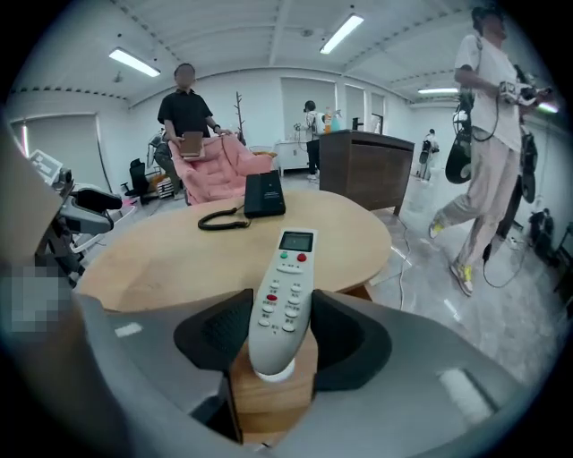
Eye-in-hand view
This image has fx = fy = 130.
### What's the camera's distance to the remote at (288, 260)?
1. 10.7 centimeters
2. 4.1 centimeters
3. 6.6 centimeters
1. 10.7 centimeters

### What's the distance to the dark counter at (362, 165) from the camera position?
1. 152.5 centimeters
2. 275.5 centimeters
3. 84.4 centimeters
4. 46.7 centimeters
3. 84.4 centimeters

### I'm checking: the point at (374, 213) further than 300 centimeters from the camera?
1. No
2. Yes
1. No

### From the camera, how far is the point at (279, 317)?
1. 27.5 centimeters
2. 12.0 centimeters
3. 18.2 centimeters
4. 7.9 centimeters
4. 7.9 centimeters

